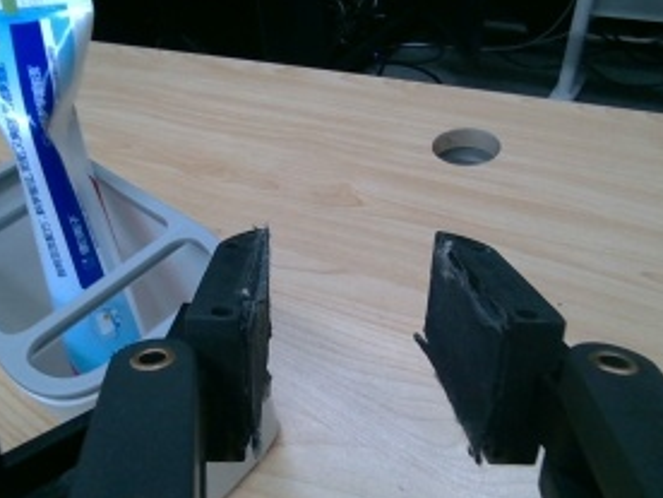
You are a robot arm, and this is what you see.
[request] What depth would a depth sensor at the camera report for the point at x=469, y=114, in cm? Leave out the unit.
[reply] 43.1
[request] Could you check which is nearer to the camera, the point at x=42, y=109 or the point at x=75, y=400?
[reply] point at x=75, y=400
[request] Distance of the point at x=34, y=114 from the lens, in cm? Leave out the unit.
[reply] 17.9
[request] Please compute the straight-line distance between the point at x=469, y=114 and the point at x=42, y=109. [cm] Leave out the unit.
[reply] 33.5
